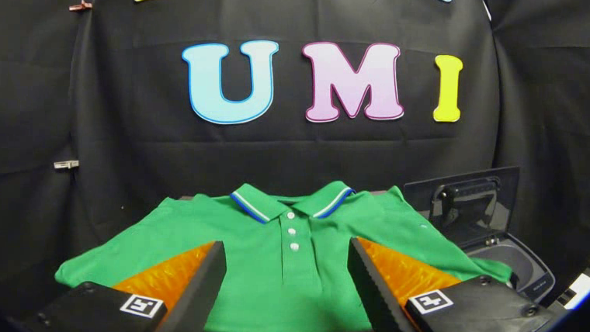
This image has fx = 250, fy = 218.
Estimate the distance between the camera and the green polo shirt at (285, 254).
(1) 4.4 in
(2) 2.1 in
(3) 9.3 in
=> (3) 9.3 in
At what distance from the camera does the surface at (104, 0) appear?
(1) 39.5 in
(2) 23.1 in
(3) 13.5 in
(4) 67.7 in
=> (2) 23.1 in
Give the depth of the surface at (187, 236) relative to the camera.
(1) 7.0 in
(2) 9.8 in
(3) 13.8 in
(4) 4.9 in
=> (2) 9.8 in
What's the additional depth of the surface at (436, 219) compared with the surface at (287, 294)?
(1) 19.7 in
(2) 31.2 in
(3) 12.4 in
(4) 49.7 in
=> (3) 12.4 in
is the surface at (356, 84) closer than 50 in to the camera
(1) Yes
(2) No
=> (1) Yes
Depth of the surface at (288, 173) from the viewer?
(1) 34.5 in
(2) 57.5 in
=> (1) 34.5 in
